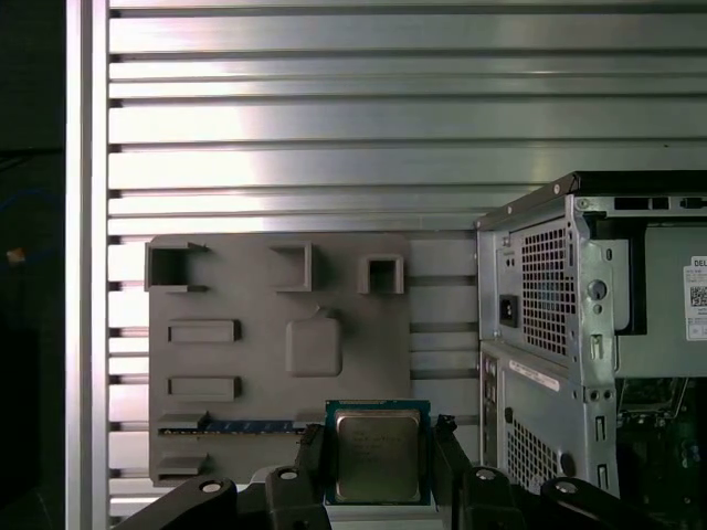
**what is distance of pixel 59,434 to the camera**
~47.5 in

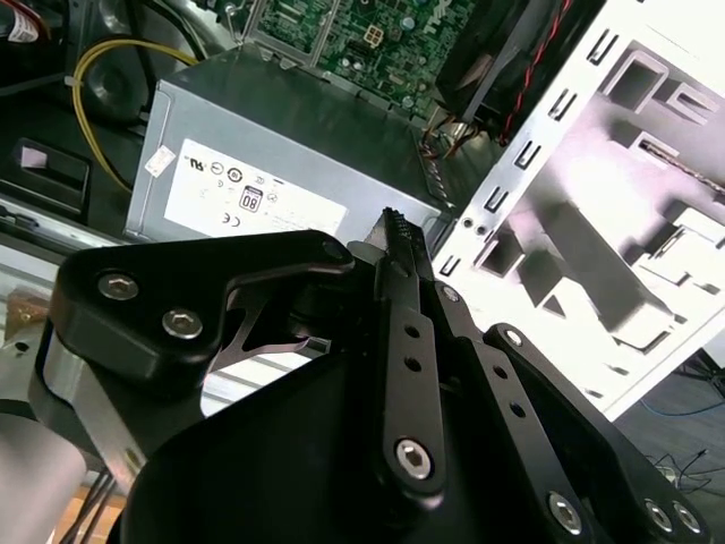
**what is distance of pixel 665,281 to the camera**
~16.0 in

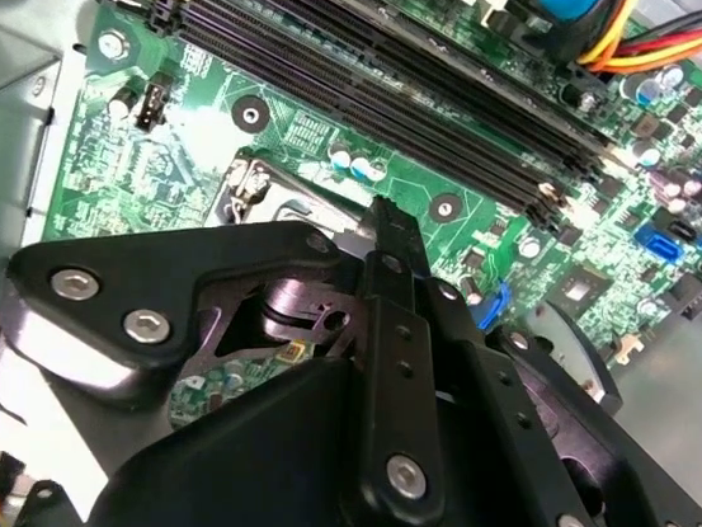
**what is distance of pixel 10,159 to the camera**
~6.3 in

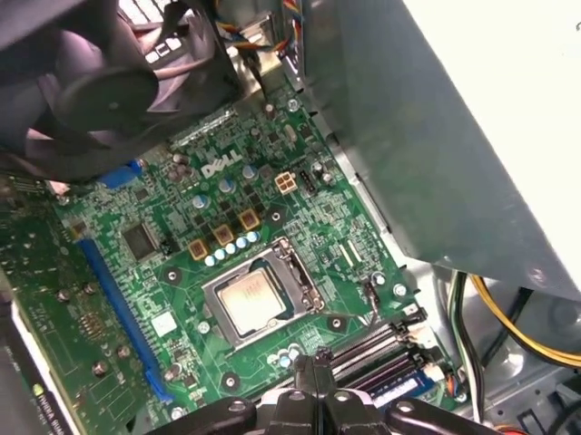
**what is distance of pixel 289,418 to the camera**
~3.6 in

